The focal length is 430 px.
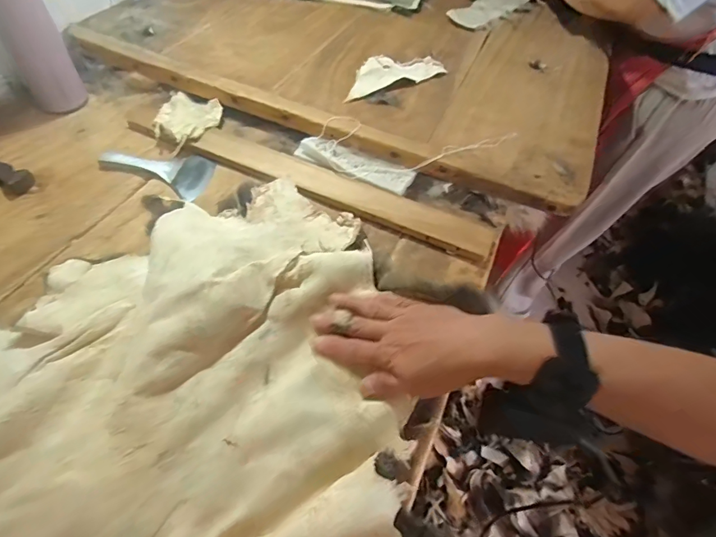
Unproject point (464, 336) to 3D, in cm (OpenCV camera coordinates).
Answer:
(7.7, 4.9, 31.9)

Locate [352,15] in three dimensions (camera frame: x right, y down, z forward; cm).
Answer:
(-1.2, -44.5, 75.1)

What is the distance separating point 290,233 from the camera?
0.474 m

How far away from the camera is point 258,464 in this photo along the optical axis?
0.333 meters

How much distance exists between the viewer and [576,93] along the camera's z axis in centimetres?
64.1

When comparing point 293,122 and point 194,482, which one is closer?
point 194,482

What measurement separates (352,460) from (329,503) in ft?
0.145

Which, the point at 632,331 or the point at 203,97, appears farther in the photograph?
the point at 632,331

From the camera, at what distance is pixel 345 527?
0.290 metres

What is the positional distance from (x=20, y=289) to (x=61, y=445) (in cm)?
18.8

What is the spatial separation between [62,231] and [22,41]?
254 mm

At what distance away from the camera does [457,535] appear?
114.5 cm

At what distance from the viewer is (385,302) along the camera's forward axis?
39.0cm

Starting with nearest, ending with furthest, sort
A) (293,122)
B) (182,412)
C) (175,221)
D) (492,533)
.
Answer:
(182,412) < (175,221) < (293,122) < (492,533)

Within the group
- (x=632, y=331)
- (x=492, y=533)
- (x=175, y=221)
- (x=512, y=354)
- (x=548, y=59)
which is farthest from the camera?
(x=632, y=331)

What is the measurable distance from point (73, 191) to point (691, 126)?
3.205 ft

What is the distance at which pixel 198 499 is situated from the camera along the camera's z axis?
0.316 meters

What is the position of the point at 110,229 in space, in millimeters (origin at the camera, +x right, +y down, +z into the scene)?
(-281, -45, 481)

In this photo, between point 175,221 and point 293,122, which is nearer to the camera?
point 175,221

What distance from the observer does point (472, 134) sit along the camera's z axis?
57.3 cm

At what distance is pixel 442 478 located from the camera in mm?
1179

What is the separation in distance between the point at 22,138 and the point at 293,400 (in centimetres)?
51.0

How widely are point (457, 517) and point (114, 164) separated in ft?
3.774
